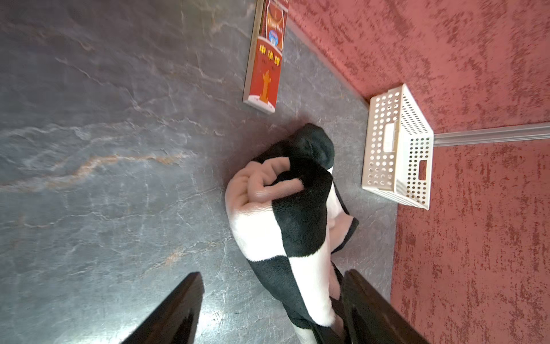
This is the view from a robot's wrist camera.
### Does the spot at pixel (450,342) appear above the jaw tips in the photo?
nope

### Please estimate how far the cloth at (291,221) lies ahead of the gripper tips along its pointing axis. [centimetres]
8.0 centimetres

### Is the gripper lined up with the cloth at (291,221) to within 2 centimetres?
nope

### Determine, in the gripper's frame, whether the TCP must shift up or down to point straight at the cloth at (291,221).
down

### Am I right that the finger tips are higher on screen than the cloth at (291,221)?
nope

